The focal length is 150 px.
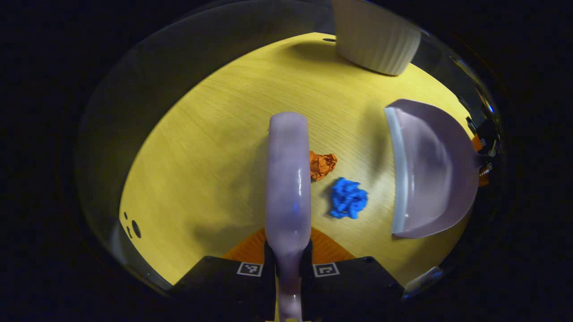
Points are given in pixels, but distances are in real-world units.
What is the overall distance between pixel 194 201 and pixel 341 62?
0.359m

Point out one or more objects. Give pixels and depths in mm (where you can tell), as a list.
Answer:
- broom (288, 179): 104 mm
- orange trash (322, 164)
- garbage bin (376, 36)

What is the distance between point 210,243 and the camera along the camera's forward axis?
127 millimetres

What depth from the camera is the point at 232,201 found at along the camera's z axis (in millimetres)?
140

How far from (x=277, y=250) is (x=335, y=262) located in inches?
1.74

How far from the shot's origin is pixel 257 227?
0.432 ft

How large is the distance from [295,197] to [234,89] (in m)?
0.199

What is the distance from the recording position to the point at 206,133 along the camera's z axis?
0.535 feet

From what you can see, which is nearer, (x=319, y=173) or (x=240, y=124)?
(x=319, y=173)

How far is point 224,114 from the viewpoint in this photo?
170mm

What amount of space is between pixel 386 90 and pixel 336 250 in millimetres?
282

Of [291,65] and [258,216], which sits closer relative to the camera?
[258,216]

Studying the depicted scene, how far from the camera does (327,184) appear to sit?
143mm

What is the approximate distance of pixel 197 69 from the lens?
170 millimetres

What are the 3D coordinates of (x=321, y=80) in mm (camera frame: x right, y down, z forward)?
(53, -145, 181)

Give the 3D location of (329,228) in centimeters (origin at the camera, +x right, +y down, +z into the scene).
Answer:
(4.5, 7.7, 13.1)

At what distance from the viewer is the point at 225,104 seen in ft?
0.575
